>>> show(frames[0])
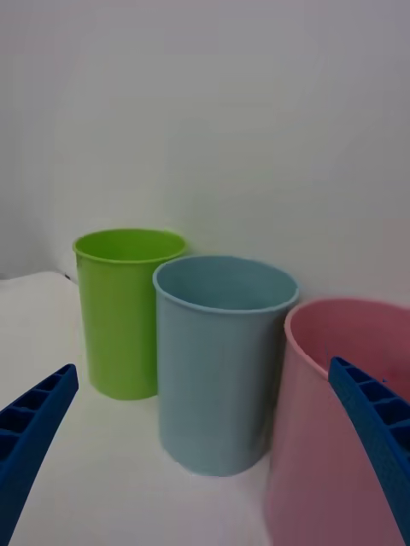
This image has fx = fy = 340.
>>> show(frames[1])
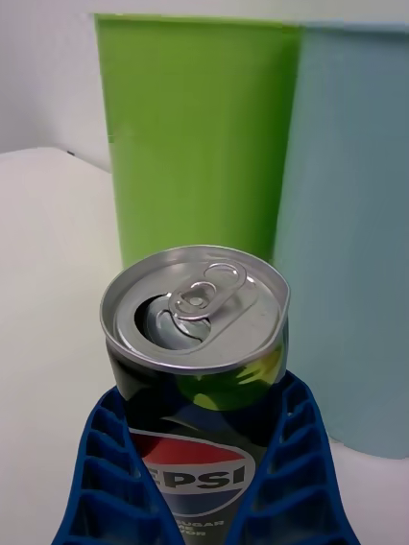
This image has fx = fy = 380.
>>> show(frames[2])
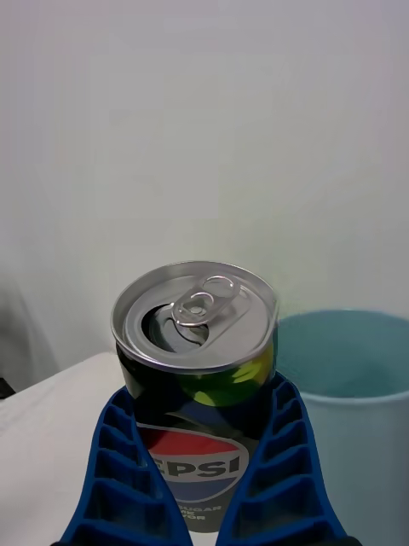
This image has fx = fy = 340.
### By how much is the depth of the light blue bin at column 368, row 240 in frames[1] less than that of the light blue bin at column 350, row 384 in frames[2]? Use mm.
196 millimetres.

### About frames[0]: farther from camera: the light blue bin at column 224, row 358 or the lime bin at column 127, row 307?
The lime bin.

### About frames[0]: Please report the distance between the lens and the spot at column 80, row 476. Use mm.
Approx. 379 millimetres.

